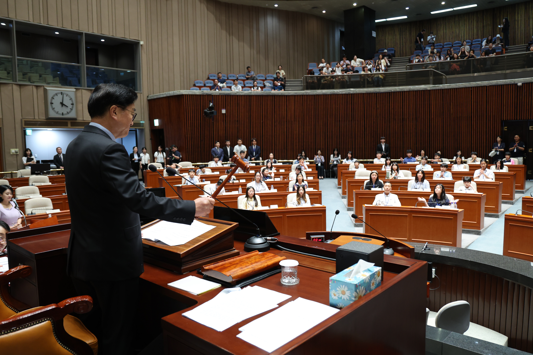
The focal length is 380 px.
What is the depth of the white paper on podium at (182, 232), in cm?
193.9
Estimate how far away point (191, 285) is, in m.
1.575
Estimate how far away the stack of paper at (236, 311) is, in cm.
135.6
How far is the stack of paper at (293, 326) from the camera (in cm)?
121.9
